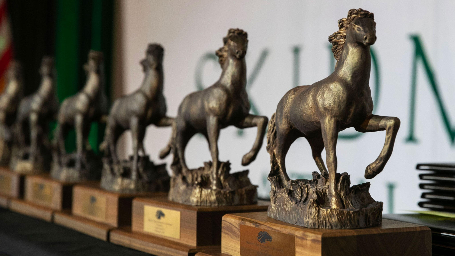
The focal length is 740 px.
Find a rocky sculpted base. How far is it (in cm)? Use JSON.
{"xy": [316, 207], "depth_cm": 73.0}
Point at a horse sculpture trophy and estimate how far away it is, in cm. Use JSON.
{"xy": [323, 131], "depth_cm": 74.0}
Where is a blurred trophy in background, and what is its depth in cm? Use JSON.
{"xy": [210, 124], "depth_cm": 91.4}
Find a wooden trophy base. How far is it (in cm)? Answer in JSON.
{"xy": [98, 210], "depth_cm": 106.0}
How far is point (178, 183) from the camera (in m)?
0.942
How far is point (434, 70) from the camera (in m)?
1.050
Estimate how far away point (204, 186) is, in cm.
91.4
